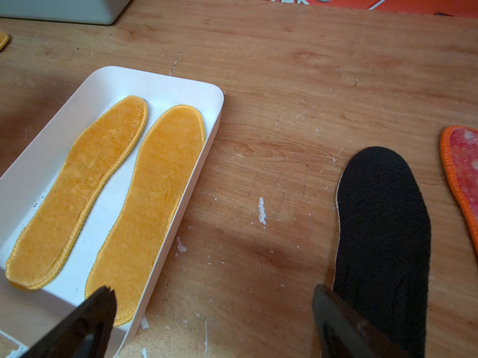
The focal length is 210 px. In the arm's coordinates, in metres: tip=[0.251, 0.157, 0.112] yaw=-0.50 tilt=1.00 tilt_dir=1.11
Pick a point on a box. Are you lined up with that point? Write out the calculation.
Box: pixel (211, 134)
Where the gripper would land if lowered vertically: (220, 303)
Gap right in the picture ≈ -0.008 m
Gap up in the picture ≈ 0.150 m
Picture right, in the arm's axes = (cos(yaw), sin(yaw)) = (cos(-0.50), sin(-0.50)) = (0.878, -0.479)
Picture up, in the arm's axes = (-sin(yaw), cos(yaw)) = (0.479, 0.878)
Move = gap right * picture right + gap up * picture up = -0.008 * (0.878, -0.479) + 0.150 * (0.479, 0.878) = (0.065, 0.136) m
Target = tip + move = (0.251, 0.157) + (0.065, 0.136) = (0.316, 0.293) m
Distance to move = sqrt(0.065^2 + 0.136^2) = 0.151 m
Lined up (within 0.02 m)? 0.151 >= 0.02, so no
